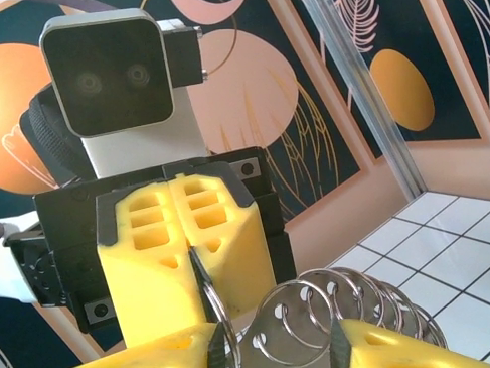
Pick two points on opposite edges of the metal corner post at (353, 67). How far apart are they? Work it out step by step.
Real span ≈ 5.4 cm
Edges: (341, 74), (364, 62)
Span in pixels = √((364 - 341)² + (74 - 62)²) = 26 px
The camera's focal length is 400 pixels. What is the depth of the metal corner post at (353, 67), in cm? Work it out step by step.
Distance from the camera = focal length · real span / span in pixels = 400 · 5.4 / 26 = 83.1 cm
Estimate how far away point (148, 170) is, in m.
0.173
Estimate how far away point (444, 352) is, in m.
0.072
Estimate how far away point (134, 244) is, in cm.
11.7
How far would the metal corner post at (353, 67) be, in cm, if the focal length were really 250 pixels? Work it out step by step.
Distance from the camera = focal length · real span / span in pixels = 250 · 5.4 / 26 = 51.9 cm
